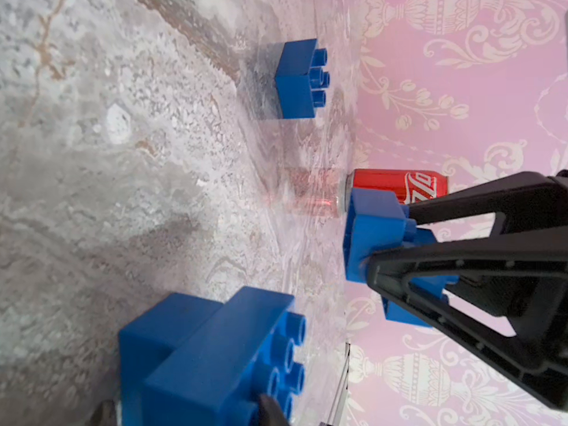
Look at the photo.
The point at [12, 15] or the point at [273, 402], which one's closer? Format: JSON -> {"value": "point at [12, 15]"}
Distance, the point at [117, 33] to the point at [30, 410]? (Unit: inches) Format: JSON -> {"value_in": 3.5}
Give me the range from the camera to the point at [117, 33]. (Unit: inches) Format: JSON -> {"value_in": 3.7}
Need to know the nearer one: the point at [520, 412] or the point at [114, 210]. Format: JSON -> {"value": "point at [114, 210]"}
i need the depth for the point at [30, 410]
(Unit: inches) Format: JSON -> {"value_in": 3.0}
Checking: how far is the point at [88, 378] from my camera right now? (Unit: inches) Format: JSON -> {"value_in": 3.7}
